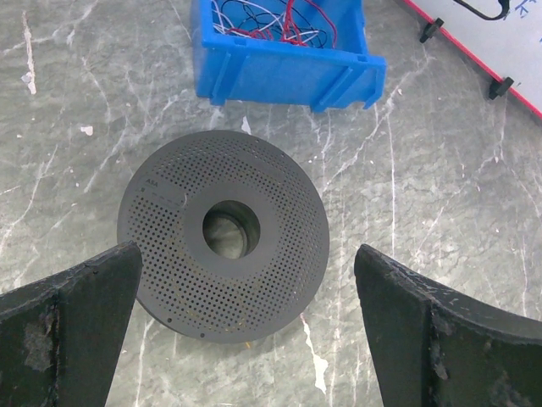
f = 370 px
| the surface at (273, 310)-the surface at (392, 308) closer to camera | surface at (392, 308) |
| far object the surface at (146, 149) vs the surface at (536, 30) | surface at (536, 30) |
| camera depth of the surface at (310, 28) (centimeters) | 51.7 |
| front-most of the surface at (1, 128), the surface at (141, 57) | surface at (1, 128) |
